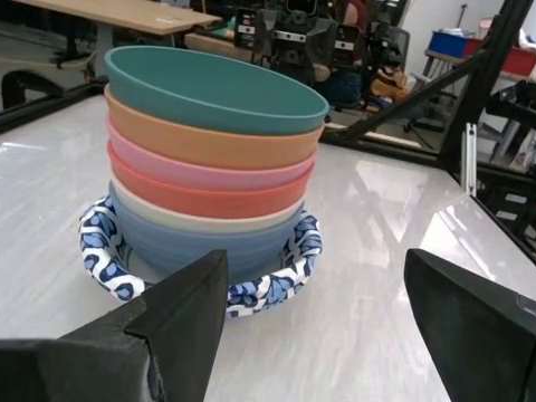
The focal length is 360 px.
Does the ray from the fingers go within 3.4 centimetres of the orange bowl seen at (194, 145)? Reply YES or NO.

NO

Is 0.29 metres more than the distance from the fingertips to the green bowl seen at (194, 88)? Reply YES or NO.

YES

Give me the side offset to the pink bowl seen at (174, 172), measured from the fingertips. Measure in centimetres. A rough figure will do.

Measured sideways from the fingers, the position of the pink bowl seen at (174, 172) is 7 centimetres to the left.

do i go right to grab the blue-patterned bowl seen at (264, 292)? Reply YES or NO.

NO

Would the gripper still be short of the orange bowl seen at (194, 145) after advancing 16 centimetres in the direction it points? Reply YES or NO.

NO

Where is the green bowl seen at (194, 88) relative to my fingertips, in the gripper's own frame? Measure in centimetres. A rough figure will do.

In the end effector's frame, the offset from the fingertips to the green bowl seen at (194, 88) is 8 centimetres to the left, 4 centimetres up and 20 centimetres forward.

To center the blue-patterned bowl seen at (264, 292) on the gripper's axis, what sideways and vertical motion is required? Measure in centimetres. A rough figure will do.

The sideways and vertical offset from the gripper's axis to the blue-patterned bowl seen at (264, 292) is 2 centimetres to the left and 8 centimetres down.

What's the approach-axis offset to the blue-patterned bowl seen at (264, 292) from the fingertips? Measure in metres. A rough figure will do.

The remaining forward travel before the fingers are even with the blue-patterned bowl seen at (264, 292) is 0.10 metres.

